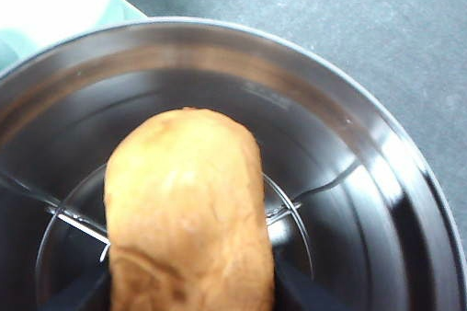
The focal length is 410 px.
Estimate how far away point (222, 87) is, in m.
0.13
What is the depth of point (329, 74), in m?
0.12
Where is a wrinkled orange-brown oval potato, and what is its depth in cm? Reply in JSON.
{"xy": [188, 255], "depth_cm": 9.6}
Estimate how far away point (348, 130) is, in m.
0.12
